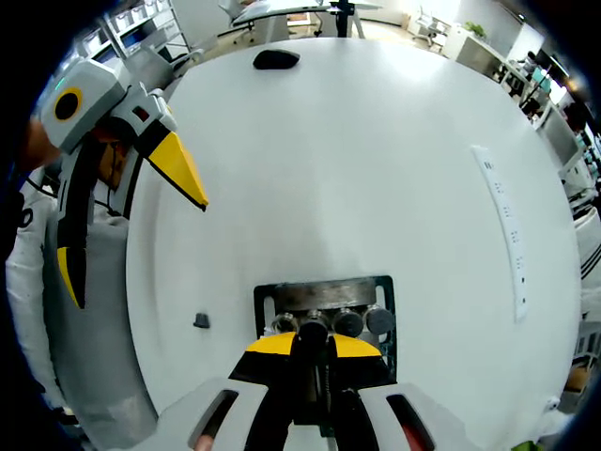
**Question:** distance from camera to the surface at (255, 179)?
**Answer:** About 22.2 cm

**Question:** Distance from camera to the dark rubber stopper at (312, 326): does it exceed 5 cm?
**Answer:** Yes

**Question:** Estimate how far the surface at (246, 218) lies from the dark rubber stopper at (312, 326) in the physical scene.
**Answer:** About 14.5 cm

